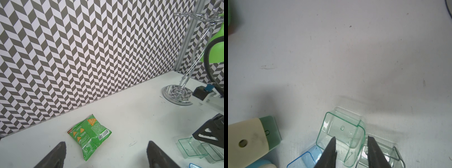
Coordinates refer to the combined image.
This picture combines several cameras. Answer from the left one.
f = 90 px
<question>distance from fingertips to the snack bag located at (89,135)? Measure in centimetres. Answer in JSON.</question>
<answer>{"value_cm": 29.4}</answer>
